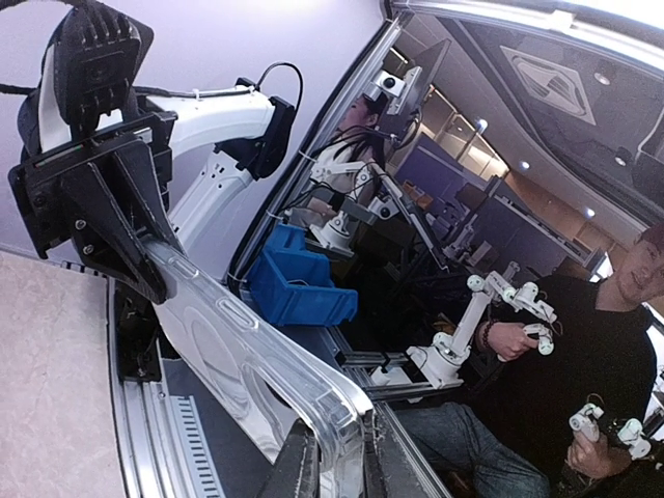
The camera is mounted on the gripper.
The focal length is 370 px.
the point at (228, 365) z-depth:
0.116 m.
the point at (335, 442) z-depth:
0.080 m.
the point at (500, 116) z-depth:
4.143 m.
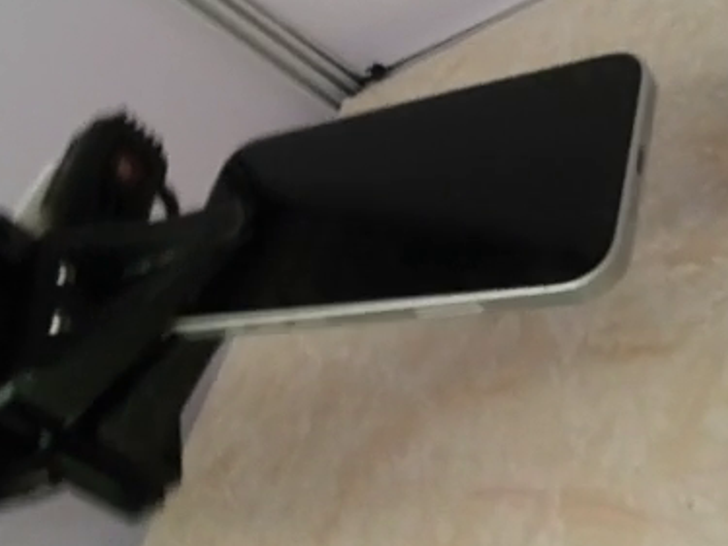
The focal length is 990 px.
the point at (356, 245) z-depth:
0.249 m.
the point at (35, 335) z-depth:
0.283 m.
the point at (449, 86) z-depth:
0.809 m.
